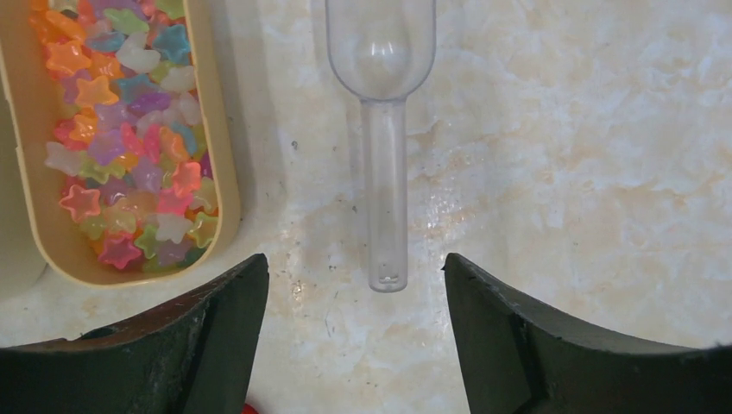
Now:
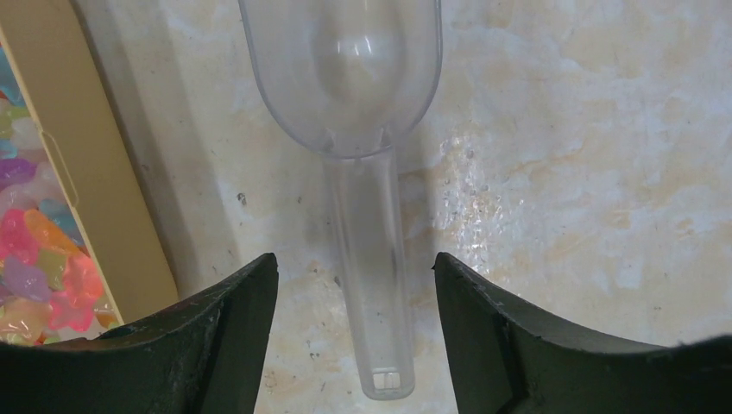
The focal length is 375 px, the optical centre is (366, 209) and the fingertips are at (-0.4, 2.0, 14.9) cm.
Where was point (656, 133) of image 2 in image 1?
[565, 122]
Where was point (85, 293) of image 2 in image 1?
[187, 188]
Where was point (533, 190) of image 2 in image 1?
[490, 153]
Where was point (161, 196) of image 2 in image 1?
[238, 139]
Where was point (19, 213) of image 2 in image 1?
[157, 127]
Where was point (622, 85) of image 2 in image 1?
[543, 91]
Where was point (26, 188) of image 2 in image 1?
[164, 112]
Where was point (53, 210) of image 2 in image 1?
[179, 128]
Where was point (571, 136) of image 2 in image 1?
[513, 120]
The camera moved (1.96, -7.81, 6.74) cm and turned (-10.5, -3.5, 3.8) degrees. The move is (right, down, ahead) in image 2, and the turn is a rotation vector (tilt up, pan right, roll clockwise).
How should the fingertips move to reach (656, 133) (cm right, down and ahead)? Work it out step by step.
Same point in image 1: (565, 122)
Lens distortion: small
With the camera's turn undone = (565, 122) rotated by (10.5, 3.5, -3.8) degrees = (601, 25)
Shift in y = 25 - 133 = -108 px
Pixels from centre = 25 - 209 = -184 px
Depth = (focal length · move down - pixels from centre · move ahead) / shift = (375 · (-7.81) - (-184) · 6.74) / (-108) = (-2928.75 - (-1240.16)) / (-108) = -1688.59 / (-108) = 15.6 cm
Right of the camera ≈ 12.3 cm
Down from the camera ≈ -3.2 cm
From the fingertips = (right, down, depth) - fingertips = (12.3, -3.2, 15.6) - (-0.4, 2.0, 14.9) = (12.7, -5.2, 0.7) cm
Is that point where the fingertips would close? no
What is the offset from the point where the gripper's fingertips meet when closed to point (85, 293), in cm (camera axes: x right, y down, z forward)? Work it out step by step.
Same point in image 1: (187, 188)
Lens distortion: small
With the camera's turn undone = (187, 188) rotated by (10.5, 3.5, -3.8) degrees = (207, 130)
Shift in y = 130 - 293 = -163 px
Pixels from centre = 130 - 209 = -79 px
Depth = (focal length · move down - pixels from centre · move ahead) / shift = (375 · (-7.81) - (-79) · 6.74) / (-163) = (-2928.75 - (-532.46)) / (-163) = -2396.29 / (-163) = 14.7 cm
Right of the camera ≈ -11.2 cm
Down from the camera ≈ 3.4 cm
From the fingertips = (right, down, depth) - fingertips = (-11.2, 3.4, 14.7) - (-0.4, 2.0, 14.9) = (-10.8, 1.4, -0.2) cm
Is that point where the fingertips would close? no
